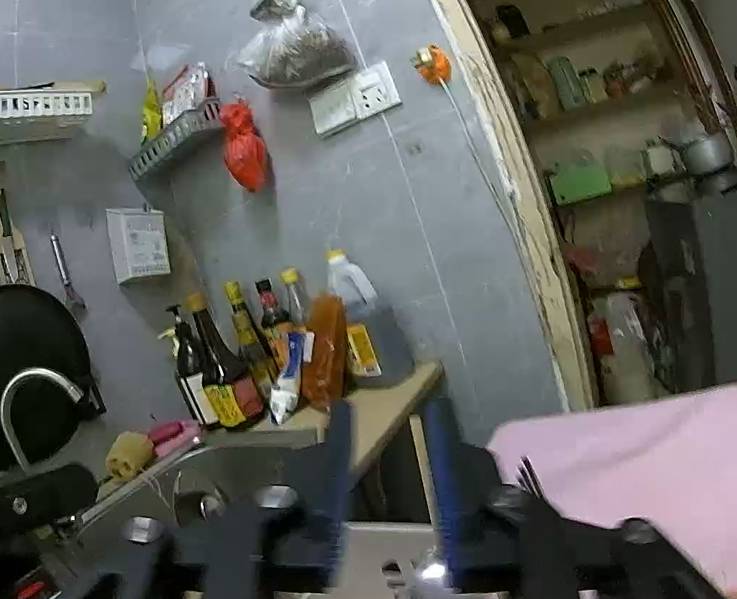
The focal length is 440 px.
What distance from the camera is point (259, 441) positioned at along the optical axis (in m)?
0.71

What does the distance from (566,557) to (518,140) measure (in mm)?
722

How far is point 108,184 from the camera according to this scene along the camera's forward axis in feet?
2.80

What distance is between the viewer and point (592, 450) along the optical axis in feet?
1.21

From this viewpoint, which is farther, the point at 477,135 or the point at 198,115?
the point at 198,115

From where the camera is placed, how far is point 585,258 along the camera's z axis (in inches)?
65.90

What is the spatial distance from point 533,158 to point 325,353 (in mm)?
505

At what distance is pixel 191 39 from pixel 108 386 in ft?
2.68

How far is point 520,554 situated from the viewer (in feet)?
0.21

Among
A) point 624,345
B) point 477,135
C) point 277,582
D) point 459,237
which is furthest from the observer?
point 624,345

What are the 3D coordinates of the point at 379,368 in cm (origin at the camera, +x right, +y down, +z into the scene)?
(1.9, 11.8, 75.1)

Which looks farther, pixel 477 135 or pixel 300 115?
pixel 300 115

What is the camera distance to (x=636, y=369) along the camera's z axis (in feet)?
4.72

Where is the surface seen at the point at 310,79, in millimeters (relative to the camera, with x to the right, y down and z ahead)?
(-107, -395, 721)

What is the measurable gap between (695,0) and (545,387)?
1654 mm

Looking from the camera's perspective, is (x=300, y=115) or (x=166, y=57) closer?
(x=300, y=115)

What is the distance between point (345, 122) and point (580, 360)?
606 mm

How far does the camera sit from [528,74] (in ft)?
5.58

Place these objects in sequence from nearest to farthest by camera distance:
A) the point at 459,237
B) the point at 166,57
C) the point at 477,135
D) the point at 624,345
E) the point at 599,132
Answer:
the point at 477,135 < the point at 459,237 < the point at 166,57 < the point at 624,345 < the point at 599,132

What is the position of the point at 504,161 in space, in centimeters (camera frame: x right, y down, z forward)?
(22.2, -22.8, 67.9)

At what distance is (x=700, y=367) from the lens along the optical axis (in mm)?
1027

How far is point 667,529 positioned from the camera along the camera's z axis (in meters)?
0.23

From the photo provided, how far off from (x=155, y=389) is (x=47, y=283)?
32.4 centimetres
